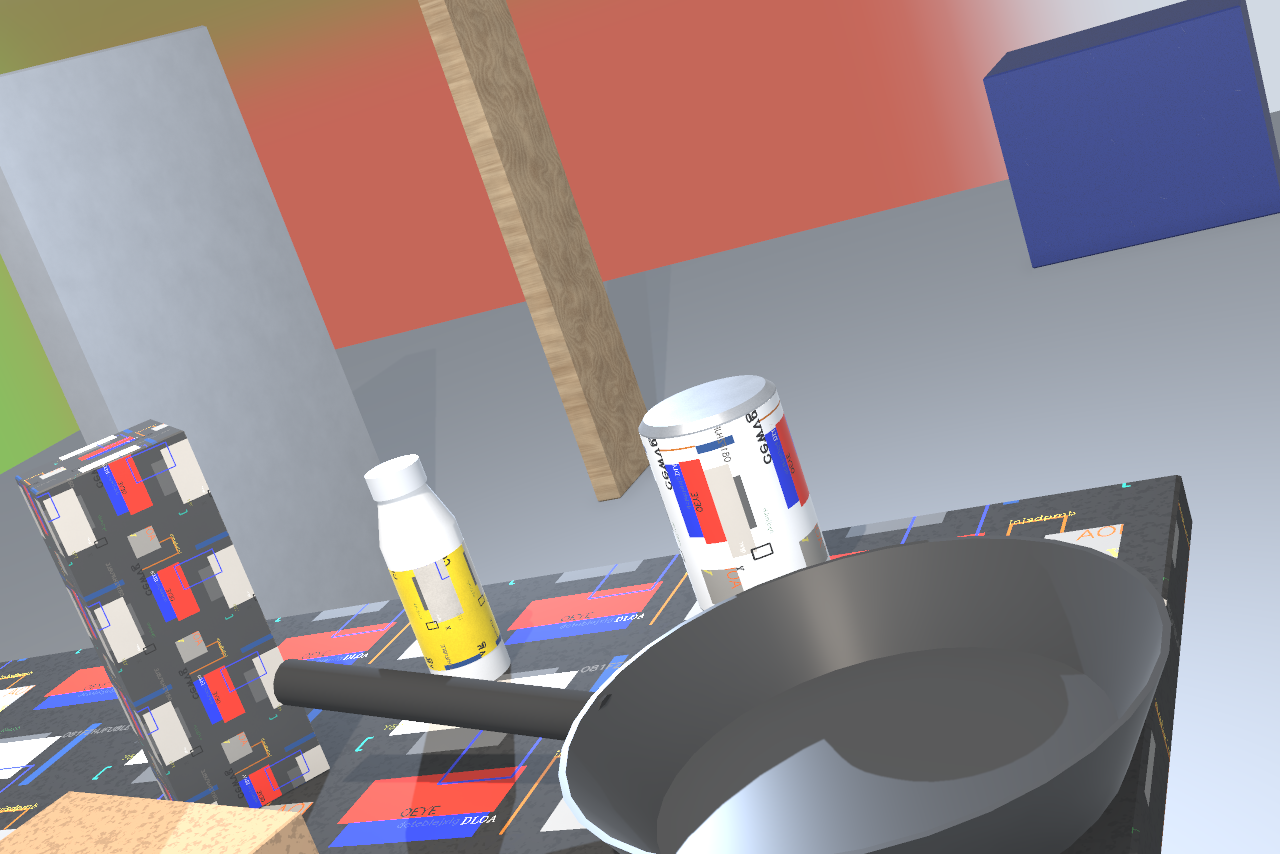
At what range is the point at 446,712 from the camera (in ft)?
2.221

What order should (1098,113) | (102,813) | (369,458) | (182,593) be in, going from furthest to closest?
(1098,113), (369,458), (182,593), (102,813)

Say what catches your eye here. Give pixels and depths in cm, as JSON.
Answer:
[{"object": "box", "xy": [173, 617], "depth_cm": 73.4}, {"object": "pan", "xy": [841, 707], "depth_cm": 65.8}]

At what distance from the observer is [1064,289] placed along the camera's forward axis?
3.537 meters

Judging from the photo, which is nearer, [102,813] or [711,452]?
[102,813]

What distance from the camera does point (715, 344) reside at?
414.0 cm

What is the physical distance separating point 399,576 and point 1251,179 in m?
3.212

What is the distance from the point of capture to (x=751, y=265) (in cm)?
500.1

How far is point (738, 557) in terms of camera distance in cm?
77.0

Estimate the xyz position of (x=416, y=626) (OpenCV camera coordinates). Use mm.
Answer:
(-119, 106, 812)

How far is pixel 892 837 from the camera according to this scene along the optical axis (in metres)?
0.555

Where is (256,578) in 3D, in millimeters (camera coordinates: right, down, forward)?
(-629, 248, 2504)

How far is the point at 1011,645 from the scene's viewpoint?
65.7cm

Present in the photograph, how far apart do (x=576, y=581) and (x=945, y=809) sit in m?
0.391

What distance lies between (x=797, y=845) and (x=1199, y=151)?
3.335 meters

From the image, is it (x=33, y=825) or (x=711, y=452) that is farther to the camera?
(x=711, y=452)

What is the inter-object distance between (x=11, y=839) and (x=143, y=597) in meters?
0.125

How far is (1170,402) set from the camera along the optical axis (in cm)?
265.8
